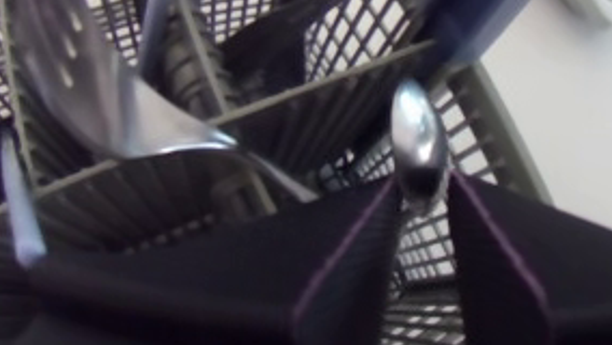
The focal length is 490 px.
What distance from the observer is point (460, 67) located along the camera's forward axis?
12.0 cm

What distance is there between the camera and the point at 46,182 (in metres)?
0.11

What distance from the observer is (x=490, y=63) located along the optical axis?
260mm

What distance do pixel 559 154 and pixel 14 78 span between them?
263mm

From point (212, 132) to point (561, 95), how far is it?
0.776 ft

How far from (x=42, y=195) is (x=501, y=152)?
113 mm

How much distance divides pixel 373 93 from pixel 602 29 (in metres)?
0.25

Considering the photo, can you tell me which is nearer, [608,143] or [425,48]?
[425,48]

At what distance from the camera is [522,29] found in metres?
0.27

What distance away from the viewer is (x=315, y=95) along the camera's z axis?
117 mm

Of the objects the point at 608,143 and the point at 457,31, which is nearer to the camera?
the point at 457,31

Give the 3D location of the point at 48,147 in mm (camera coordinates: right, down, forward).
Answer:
(-70, -3, 119)

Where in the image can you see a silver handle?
(412, 130)

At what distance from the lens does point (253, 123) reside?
0.12 metres

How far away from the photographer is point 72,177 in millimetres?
99

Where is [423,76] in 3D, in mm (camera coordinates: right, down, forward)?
(32, -26, 129)

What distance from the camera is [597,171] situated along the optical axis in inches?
10.02

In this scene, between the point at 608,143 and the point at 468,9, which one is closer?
the point at 468,9
